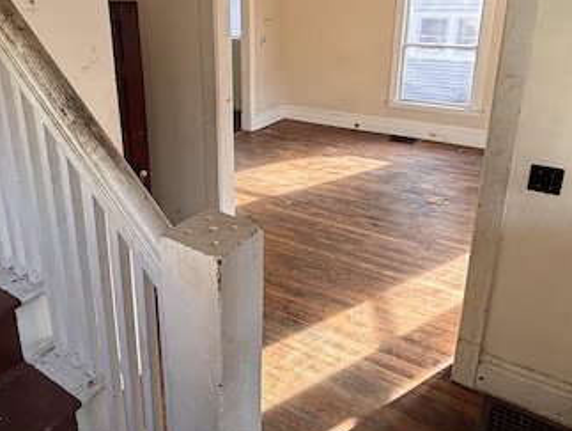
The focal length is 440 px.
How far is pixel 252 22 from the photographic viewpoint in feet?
17.7

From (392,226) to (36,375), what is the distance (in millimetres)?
3087

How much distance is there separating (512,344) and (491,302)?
219mm

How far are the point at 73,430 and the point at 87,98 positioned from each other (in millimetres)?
1163

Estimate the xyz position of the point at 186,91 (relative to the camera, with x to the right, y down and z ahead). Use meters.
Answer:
(-0.63, -0.79, 2.61)

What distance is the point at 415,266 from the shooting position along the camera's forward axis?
3304 mm

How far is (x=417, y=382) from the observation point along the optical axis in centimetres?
240

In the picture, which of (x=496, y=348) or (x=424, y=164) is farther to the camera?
(x=424, y=164)

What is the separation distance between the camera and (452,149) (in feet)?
18.0

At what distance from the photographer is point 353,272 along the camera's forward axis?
3.24m

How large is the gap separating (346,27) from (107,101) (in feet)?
15.5

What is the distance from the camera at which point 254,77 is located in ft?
19.2

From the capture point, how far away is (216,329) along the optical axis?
79 centimetres

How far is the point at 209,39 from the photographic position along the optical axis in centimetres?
239

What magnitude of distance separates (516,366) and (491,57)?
13.1 feet

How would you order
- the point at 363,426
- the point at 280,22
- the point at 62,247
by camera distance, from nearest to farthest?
the point at 62,247, the point at 363,426, the point at 280,22

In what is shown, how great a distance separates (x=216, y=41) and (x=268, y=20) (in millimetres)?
3778

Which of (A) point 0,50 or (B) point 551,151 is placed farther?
(B) point 551,151

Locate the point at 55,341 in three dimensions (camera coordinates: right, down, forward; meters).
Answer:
(-0.62, 0.32, 1.22)

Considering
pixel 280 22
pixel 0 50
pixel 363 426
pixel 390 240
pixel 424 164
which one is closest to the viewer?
pixel 0 50

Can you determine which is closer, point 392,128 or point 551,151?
point 551,151

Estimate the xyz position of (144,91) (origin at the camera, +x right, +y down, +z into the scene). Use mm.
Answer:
(-929, -819, 2707)

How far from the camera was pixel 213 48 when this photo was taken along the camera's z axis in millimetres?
2407
